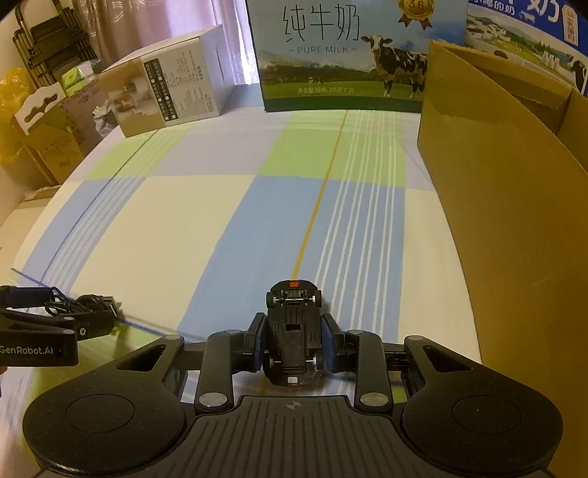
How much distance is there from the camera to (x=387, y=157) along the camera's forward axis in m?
0.27

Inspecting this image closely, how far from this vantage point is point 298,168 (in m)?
0.27

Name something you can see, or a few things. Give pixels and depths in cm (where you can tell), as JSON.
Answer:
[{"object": "milk carton box", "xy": [342, 55], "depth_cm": 27.3}, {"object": "small black toy car", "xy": [294, 320], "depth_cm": 13.7}, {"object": "cable", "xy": [92, 303]}, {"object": "open brown cardboard box", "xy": [515, 221], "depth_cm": 10.7}]

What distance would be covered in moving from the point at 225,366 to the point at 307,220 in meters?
0.17

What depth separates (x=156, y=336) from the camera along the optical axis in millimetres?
177

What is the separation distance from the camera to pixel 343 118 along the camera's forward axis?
322 millimetres

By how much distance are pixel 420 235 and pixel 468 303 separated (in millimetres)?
67

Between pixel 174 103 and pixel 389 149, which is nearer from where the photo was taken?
pixel 389 149

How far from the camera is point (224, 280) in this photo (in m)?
0.20

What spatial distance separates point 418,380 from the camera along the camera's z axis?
2.68 inches

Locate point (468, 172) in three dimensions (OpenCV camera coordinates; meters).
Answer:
(0.124, -0.058, 0.159)

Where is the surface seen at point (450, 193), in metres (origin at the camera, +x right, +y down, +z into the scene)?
(0.130, -0.050, 0.197)

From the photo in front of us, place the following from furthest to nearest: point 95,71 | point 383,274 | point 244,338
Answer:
point 95,71 → point 383,274 → point 244,338

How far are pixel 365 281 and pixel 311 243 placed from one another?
5.1 cm

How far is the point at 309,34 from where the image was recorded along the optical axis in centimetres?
25.2

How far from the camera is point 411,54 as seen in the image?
25.5 centimetres

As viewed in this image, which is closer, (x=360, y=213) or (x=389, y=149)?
(x=360, y=213)

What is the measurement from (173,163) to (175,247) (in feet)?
0.46
